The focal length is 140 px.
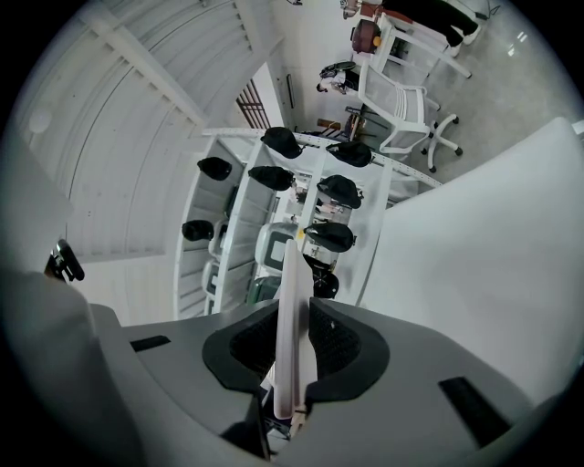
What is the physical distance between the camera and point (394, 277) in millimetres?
390

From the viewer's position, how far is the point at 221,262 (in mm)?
809

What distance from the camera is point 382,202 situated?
0.721 metres

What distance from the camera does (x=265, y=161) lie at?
96.5cm

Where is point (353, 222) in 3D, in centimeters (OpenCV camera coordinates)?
(49.6, -9.7, 115.7)

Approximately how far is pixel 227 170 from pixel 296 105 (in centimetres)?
460.2

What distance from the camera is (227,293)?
0.919 metres

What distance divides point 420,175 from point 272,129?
1.021 metres

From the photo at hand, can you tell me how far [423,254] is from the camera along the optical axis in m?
0.289

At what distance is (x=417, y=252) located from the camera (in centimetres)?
31.6

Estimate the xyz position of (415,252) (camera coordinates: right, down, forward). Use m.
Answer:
(0.342, 0.055, 0.325)

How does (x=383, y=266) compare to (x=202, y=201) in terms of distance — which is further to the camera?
(x=202, y=201)

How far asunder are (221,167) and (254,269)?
1.033m

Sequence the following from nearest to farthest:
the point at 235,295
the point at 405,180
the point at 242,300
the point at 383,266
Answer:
the point at 383,266 < the point at 405,180 < the point at 235,295 < the point at 242,300

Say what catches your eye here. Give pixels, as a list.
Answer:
- calculator (294, 319)

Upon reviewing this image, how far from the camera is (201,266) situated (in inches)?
44.84

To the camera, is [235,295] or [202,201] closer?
[202,201]

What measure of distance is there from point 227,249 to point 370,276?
805 mm
